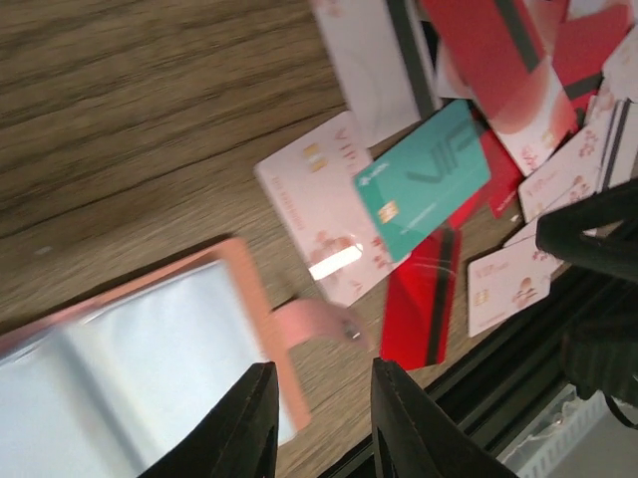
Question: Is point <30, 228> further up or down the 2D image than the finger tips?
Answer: Up

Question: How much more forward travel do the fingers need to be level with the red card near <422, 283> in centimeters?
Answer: Approximately 12.2 cm

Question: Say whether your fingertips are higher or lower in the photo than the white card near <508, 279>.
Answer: Lower

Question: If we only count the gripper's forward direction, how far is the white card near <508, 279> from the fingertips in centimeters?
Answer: Approximately 15.6 cm

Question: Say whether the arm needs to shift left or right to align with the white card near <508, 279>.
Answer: Right

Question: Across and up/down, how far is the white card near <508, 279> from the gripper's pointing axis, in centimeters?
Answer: Right by 12.5 cm, down by 6.2 cm

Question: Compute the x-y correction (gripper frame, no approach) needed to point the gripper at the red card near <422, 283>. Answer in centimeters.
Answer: Right by 5.6 cm, down by 4.4 cm

